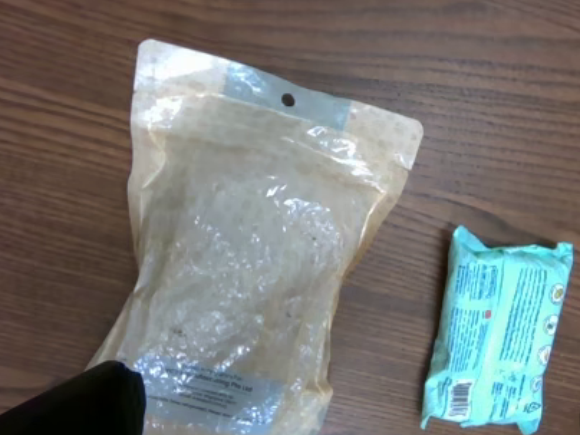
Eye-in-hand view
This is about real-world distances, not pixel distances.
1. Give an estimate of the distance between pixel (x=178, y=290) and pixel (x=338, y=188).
About 10.0 cm.
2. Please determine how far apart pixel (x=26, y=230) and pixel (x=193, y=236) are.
About 10.8 cm.
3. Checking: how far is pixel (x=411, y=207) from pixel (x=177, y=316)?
About 14.9 cm.
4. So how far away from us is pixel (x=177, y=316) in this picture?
About 25.3 cm.
